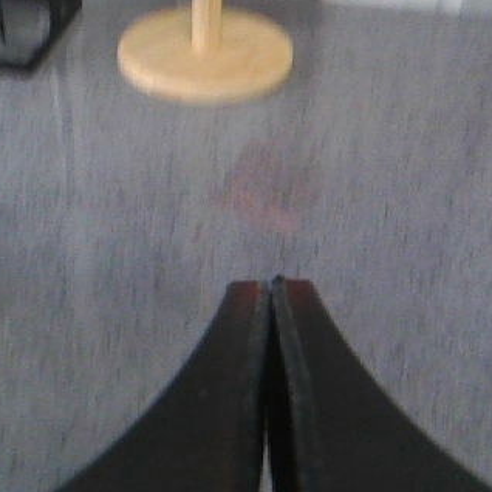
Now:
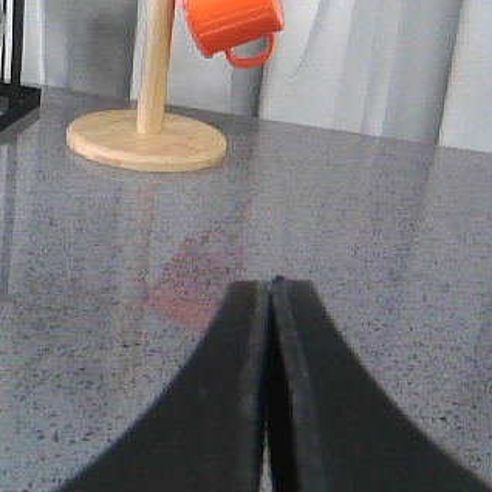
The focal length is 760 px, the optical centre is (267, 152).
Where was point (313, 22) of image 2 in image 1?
out of view
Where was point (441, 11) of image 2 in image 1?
out of view
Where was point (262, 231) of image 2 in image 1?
[341, 184]
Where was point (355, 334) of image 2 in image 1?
[454, 337]
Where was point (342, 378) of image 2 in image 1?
on the gripper
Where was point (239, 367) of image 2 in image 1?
on the gripper
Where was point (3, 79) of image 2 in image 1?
out of view
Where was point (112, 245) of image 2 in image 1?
[186, 225]
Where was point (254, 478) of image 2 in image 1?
on the gripper
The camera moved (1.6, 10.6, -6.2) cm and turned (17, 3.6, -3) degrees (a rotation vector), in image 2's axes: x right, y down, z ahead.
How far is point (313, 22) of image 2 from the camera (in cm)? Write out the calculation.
In image 1: out of view, so can't triangulate
Depth ≈ 73.8 cm
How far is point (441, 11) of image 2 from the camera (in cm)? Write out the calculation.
In image 1: out of view, so can't triangulate
Depth ≈ 75.6 cm
